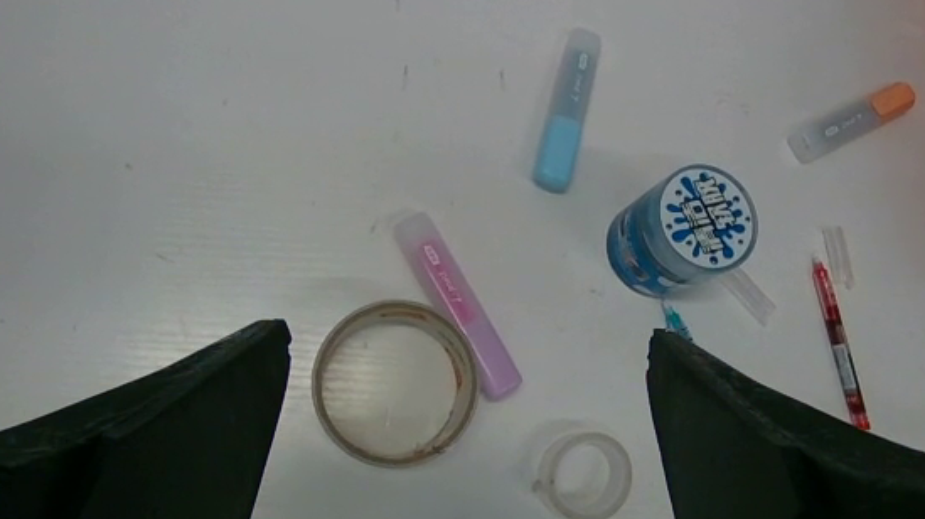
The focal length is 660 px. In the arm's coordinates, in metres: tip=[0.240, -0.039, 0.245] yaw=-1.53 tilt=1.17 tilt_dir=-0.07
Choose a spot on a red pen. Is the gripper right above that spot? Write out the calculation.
Red pen: pixel (833, 319)
Going straight down, the gripper lands at: (378, 407)
Gap right in the picture ≈ 0.304 m
Gap up in the picture ≈ 0.065 m
Picture right, in the arm's axes = (cos(yaw), sin(yaw)) = (cos(-1.53), sin(-1.53)) = (0.041, -0.999)
Picture up, in the arm's axes = (-sin(yaw), cos(yaw)) = (0.999, 0.041)
Move = gap right · picture right + gap up · picture up = 0.304 · (0.041, -0.999) + 0.065 · (0.999, 0.041) = (0.077, -0.301) m
Goal = tip + move = (0.240, -0.039) + (0.077, -0.301) = (0.317, -0.340) m
Length of the move = √(0.077² + (-0.301)²) = 0.311 m
Lined up (within 0.02 m)? 0.311 ≥ 0.02, so no
